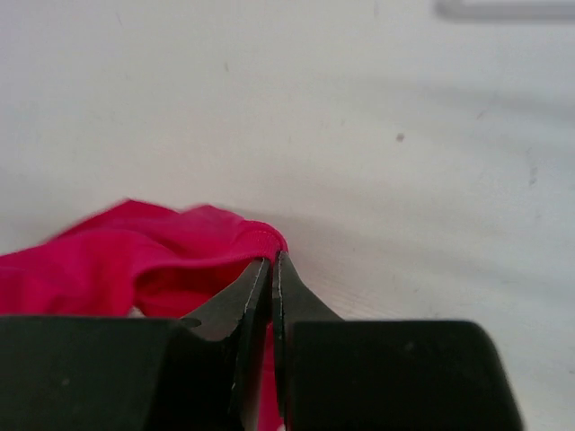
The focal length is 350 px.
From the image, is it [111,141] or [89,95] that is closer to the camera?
[111,141]

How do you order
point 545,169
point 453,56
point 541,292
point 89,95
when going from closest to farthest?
point 541,292
point 545,169
point 453,56
point 89,95

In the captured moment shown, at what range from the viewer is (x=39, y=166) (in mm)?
375

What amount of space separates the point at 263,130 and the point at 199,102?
8.1cm

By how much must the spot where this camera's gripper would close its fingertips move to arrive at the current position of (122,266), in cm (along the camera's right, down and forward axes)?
(-9.7, 1.2, 7.0)

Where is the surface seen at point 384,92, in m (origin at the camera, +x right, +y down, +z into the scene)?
(0.091, -0.119, 0.327)

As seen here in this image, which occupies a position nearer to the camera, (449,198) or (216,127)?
(449,198)

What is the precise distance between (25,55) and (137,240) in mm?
391

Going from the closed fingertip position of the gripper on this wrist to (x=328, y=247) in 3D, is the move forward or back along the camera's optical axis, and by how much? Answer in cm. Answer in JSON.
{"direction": "forward", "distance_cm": 13.9}

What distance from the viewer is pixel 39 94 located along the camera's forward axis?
16.24 inches

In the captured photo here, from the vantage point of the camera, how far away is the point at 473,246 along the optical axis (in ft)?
0.88

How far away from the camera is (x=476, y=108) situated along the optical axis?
0.30 m

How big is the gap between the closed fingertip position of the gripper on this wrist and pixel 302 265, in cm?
14.1

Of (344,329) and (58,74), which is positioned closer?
(344,329)

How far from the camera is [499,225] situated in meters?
0.27

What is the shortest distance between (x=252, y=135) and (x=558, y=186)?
0.26 m

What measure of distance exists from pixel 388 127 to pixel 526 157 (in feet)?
0.37

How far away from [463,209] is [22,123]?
0.47 metres

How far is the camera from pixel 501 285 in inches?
10.06

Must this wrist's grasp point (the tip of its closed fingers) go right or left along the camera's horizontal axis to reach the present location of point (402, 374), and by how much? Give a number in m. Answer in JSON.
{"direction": "right", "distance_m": 0.017}

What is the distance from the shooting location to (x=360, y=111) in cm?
32.5

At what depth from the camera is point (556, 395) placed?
8.98 inches

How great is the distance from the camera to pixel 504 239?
26.6cm

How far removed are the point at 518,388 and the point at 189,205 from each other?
29.2 centimetres

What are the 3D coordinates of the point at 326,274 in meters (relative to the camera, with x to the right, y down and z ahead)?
(0.031, 0.043, 0.282)

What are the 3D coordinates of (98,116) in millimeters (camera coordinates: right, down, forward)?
(-209, -115, 384)

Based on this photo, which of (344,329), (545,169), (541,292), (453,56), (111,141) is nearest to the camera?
(344,329)
